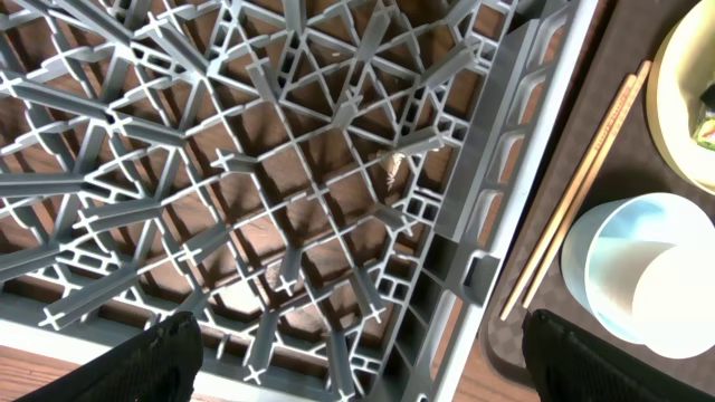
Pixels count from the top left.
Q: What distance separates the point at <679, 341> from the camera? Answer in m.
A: 0.244
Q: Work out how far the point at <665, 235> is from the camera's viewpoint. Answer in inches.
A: 12.2
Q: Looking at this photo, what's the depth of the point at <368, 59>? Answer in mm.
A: 272
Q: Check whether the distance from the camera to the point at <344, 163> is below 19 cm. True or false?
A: false
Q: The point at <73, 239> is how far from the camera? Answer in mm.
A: 262
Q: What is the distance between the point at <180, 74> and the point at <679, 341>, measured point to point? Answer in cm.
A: 39.4
